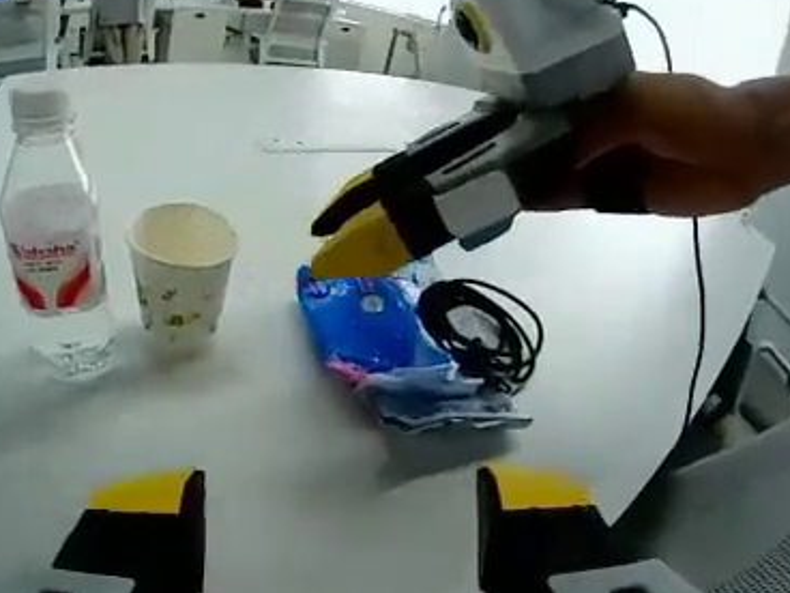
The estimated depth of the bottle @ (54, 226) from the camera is 18.0 centimetres.
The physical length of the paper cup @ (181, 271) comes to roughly 9.6 centimetres.
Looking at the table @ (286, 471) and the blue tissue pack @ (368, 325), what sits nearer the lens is the table.
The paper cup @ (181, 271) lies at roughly 23.5 centimetres from the camera.
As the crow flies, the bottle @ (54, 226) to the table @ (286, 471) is 17.6 centimetres.
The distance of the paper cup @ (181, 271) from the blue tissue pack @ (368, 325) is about 13.6 centimetres.
